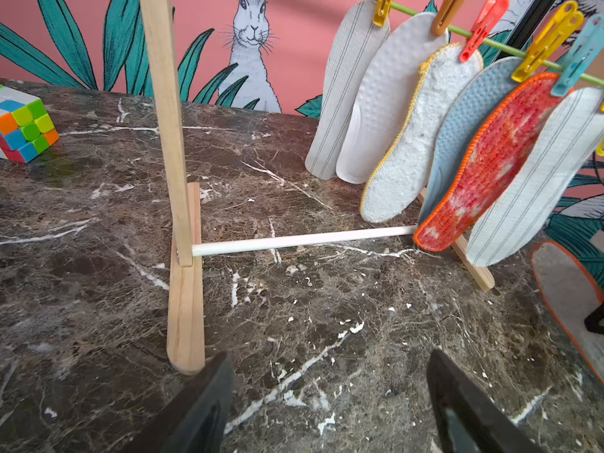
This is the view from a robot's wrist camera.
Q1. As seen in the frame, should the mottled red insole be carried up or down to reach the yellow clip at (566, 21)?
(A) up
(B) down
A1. (A)

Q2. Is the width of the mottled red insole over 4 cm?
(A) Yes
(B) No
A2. (A)

